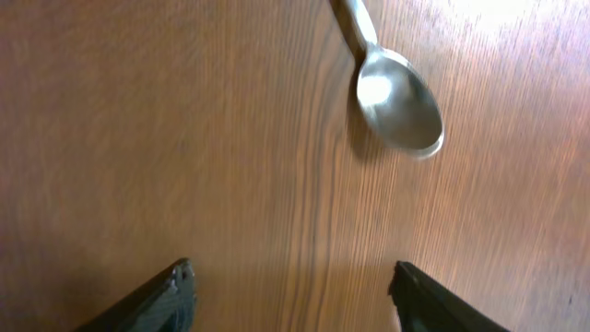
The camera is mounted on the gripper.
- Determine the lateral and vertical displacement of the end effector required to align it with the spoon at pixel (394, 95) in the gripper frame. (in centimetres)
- The in-plane displacement from the gripper axis to the spoon at pixel (394, 95) amounts to 6.1 centimetres to the right and 3.4 centimetres up.
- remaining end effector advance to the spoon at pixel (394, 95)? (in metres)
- The axial distance from the jaws to the spoon at pixel (394, 95) is 0.111 metres.
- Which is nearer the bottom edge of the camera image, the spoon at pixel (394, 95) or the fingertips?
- The fingertips are nearer the bottom of the camera image than the spoon at pixel (394, 95).
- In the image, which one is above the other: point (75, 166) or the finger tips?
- Point (75, 166) appears above the finger tips in the image.
